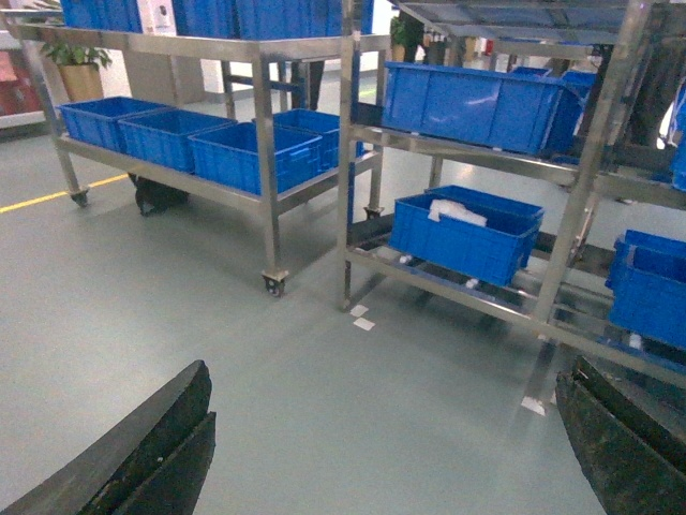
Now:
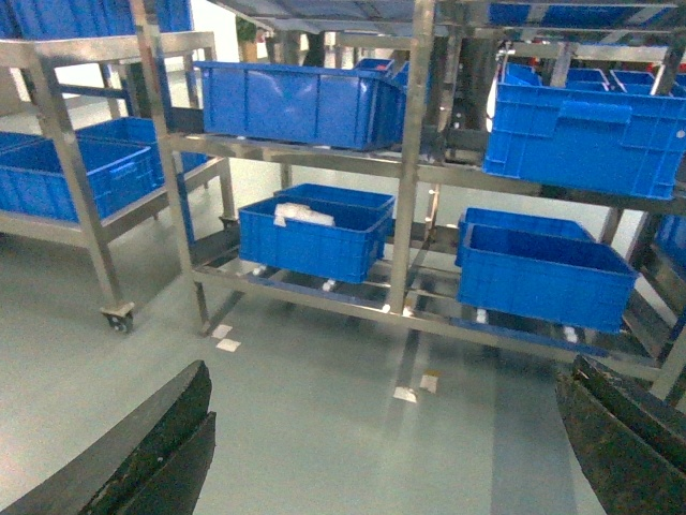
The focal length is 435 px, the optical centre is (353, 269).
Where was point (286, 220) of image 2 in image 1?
[440, 216]
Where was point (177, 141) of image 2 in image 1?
[360, 131]
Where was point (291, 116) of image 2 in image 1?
[467, 117]
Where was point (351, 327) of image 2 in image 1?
[482, 328]
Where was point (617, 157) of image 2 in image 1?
out of view
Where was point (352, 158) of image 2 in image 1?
[524, 161]
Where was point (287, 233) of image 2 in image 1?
[439, 228]
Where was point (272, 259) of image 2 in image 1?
[420, 250]
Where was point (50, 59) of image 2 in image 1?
[267, 56]
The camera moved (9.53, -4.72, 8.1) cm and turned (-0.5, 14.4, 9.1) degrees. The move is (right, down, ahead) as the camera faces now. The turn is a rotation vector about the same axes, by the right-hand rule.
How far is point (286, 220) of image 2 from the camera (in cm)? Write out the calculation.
Match in image 1: (440, 216)
Lens distortion: small
Corrected for the turn = (440, 216) rotated by (0.5, -14.4, -9.1) degrees = (320, 209)
Shift in x = 320 - 286 = 34 px
Pixels from centre = 320 - 353 = -33 px
Depth = (focal length × move right - pixels from centre × move ahead) / shift = (435 × 9.53 - (-33) × 8.1) / 34 = (4145.55 - (-267.3)) / 34 = 4412.85 / 34 = 129.8 cm
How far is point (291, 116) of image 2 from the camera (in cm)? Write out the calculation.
Match in image 1: (467, 117)
Lens distortion: small
Corrected for the turn = (467, 117) rotated by (0.5, -14.4, -9.1) degrees = (331, 110)
Shift in x = 331 - 291 = 40 px
Pixels from centre = 331 - 353 = -22 px
Depth = (focal length × move right - pixels from centre × move ahead) / shift = (435 × 9.53 - (-22) × 8.1) / 40 = (4145.55 - (-178.2)) / 40 = 4323.75 / 40 = 108.1 cm
